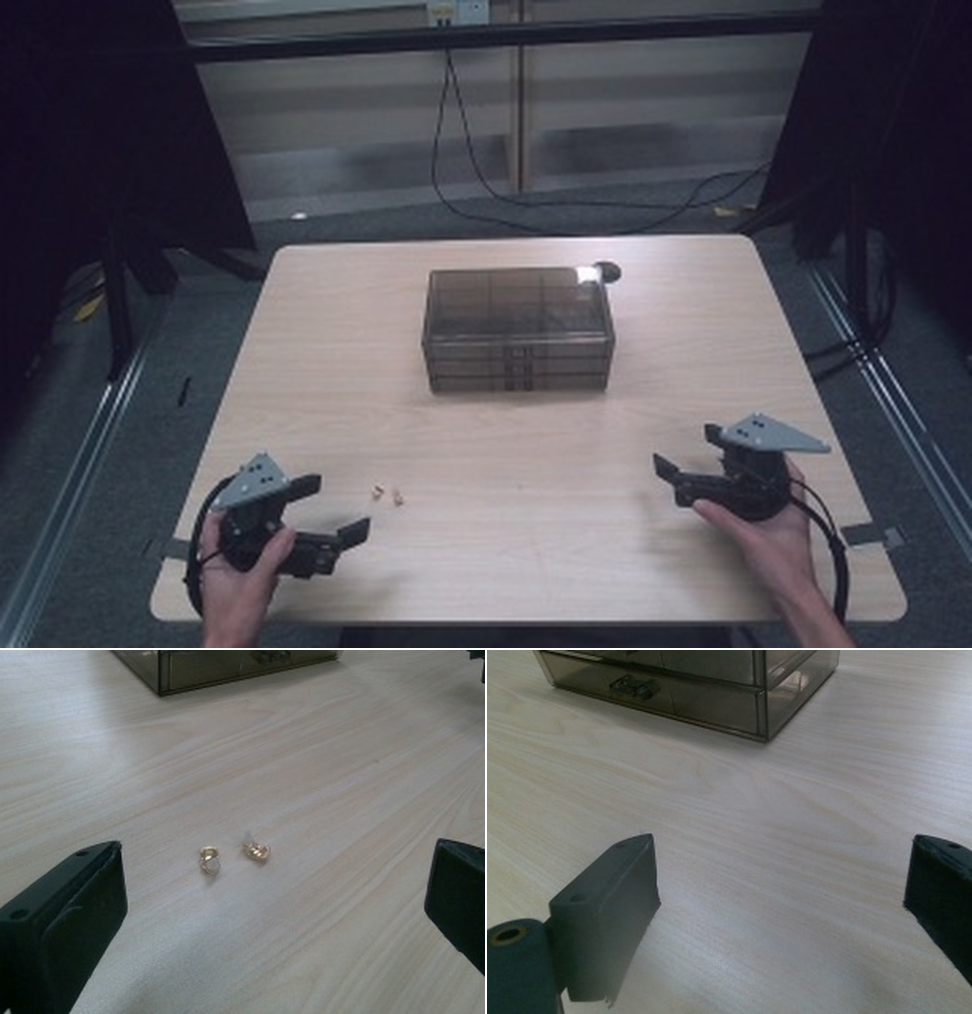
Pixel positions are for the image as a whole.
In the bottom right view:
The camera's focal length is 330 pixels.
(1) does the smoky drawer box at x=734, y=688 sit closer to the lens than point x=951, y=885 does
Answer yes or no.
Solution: No.
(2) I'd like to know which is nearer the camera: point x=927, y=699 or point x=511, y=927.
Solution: It's point x=511, y=927.
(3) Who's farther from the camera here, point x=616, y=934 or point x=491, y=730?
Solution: Point x=491, y=730 is further.
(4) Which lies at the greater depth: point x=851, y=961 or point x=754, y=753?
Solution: It's point x=754, y=753.
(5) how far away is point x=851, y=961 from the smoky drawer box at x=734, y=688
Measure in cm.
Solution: 16.5 cm or so.
